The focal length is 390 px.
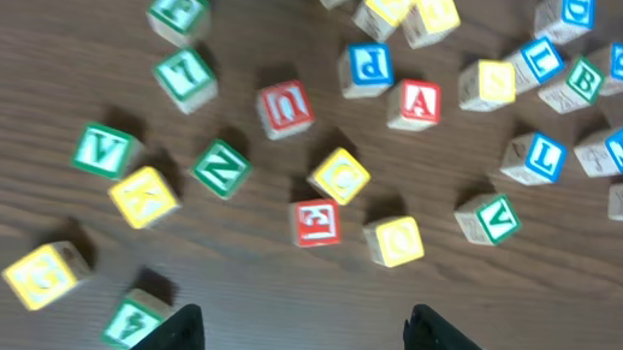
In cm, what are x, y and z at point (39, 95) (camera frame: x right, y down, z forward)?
(-19.0, -5.5, 26.7)

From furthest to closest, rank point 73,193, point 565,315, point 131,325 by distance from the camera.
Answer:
1. point 565,315
2. point 73,193
3. point 131,325

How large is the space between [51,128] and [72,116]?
16 millimetres

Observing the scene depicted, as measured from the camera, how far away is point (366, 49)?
11.27 inches

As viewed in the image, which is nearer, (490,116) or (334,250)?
(334,250)

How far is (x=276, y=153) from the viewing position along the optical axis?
0.296 m

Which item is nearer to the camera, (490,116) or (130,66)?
(130,66)

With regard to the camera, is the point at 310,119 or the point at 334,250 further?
the point at 334,250

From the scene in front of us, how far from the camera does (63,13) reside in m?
0.276

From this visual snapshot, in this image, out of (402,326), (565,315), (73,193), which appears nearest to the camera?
(73,193)

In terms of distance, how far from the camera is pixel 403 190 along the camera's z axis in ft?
1.027

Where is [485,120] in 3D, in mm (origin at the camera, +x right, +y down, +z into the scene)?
(147, -45, 334)

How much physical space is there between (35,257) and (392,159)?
0.254 m

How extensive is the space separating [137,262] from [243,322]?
0.086m

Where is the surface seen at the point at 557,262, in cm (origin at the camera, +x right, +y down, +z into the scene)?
(21.0, 7.5, 33.4)

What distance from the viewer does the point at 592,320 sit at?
0.335 m

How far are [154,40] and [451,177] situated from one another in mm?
254

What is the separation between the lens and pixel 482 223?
11.45 inches

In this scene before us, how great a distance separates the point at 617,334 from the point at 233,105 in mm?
380

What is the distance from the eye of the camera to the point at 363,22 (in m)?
0.313

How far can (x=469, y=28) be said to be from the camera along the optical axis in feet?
1.117

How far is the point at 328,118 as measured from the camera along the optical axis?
307 mm

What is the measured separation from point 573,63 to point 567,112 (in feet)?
0.153
